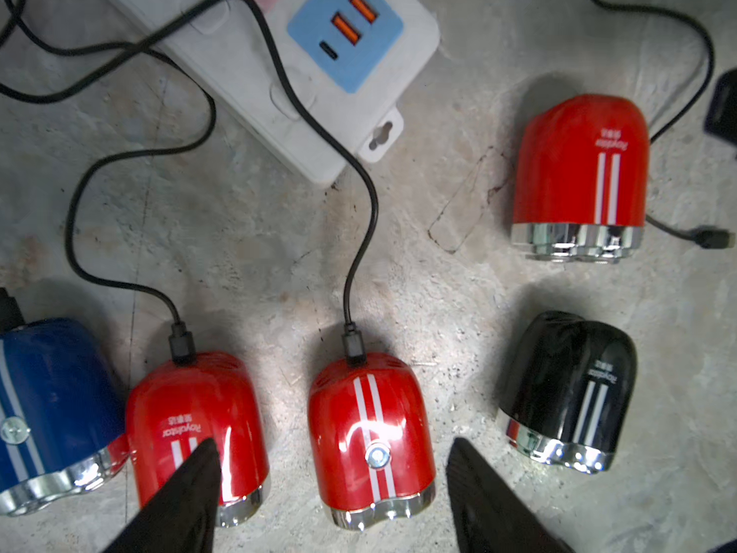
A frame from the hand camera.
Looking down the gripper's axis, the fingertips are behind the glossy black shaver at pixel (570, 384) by 5cm.
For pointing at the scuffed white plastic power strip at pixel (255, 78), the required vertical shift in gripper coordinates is up.
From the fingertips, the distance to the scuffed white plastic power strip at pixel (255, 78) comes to 12cm.
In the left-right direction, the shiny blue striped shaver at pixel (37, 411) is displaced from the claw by 12cm left.
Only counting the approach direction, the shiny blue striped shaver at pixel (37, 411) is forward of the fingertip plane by 3cm.
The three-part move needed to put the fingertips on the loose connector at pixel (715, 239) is 21cm right, 1cm up and 11cm forward.
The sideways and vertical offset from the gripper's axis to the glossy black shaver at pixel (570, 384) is 11cm right and 3cm down.
